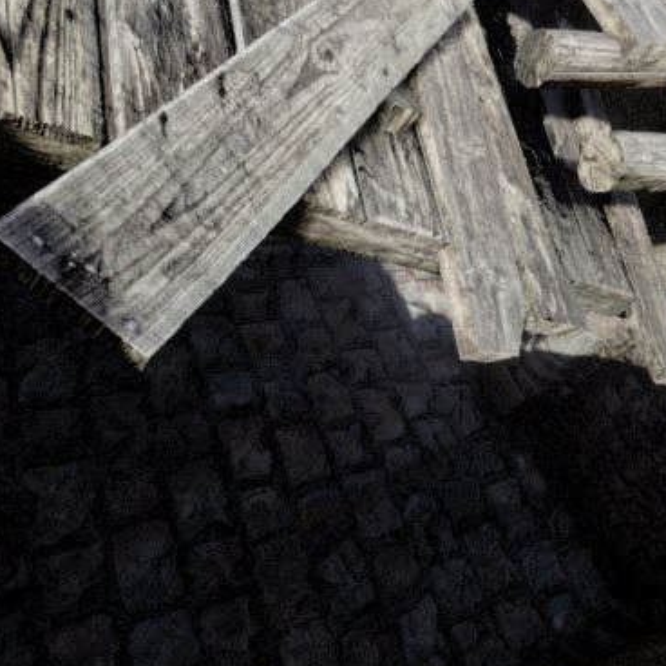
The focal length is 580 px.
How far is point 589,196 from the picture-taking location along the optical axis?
4868 millimetres

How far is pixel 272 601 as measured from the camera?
7441 mm

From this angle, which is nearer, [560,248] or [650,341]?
[560,248]

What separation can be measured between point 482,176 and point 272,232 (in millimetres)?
1580

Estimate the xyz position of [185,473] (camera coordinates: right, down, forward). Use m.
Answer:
(-2.05, 1.98, 8.12)

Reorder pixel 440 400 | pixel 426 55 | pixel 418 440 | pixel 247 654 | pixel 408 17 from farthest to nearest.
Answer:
pixel 440 400 > pixel 418 440 > pixel 247 654 > pixel 426 55 > pixel 408 17

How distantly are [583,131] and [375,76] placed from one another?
3037mm

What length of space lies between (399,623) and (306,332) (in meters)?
5.00

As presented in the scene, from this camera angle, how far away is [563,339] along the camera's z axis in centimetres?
934

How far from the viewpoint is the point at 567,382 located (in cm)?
974

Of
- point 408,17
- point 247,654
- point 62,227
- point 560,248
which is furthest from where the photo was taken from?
point 247,654

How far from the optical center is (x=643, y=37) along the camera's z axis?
152 inches

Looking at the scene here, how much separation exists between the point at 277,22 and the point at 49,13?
120 centimetres

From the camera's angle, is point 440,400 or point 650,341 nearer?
point 650,341

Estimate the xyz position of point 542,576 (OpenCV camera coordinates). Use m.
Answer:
(3.37, 3.93, 8.92)

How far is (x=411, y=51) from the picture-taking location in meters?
3.36

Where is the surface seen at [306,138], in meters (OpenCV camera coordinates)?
(-0.11, -0.83, 2.56)

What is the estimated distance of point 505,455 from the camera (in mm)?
10187

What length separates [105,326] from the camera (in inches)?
69.6

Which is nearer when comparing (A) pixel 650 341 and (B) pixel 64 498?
(A) pixel 650 341

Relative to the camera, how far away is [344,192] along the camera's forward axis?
9.14 ft

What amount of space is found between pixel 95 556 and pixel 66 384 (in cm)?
251

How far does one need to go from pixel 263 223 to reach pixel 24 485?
21.7ft
